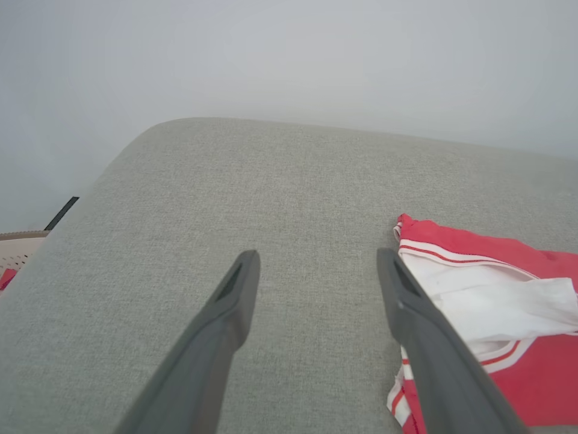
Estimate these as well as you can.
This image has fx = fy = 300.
how far apart the spot at column 484, row 116 and the spot at column 82, row 243
a) 0.666 m
b) 1.197 m
c) 2.151 m
Answer: a) 0.666 m
Give me the depth of the spot at column 82, row 243.
a) 1.152 m
b) 0.300 m
c) 0.588 m
d) 0.153 m
Answer: b) 0.300 m
Tell me the distance from the viewpoint to the spot at column 282, row 242.
a) 1.006 m
b) 0.535 m
c) 1.890 m
d) 0.285 m
Answer: d) 0.285 m
For this image, determine the depth of the spot at column 67, row 419.
a) 0.204 m
b) 0.385 m
c) 0.108 m
Answer: a) 0.204 m
Find the distance between the spot at column 322, row 261 and the camera.
a) 0.175 m
b) 0.268 m
Answer: b) 0.268 m
Need to know how much deeper the spot at column 484, row 116 is than the spot at column 466, row 325.
a) 0.332 m
b) 0.528 m
Answer: a) 0.332 m
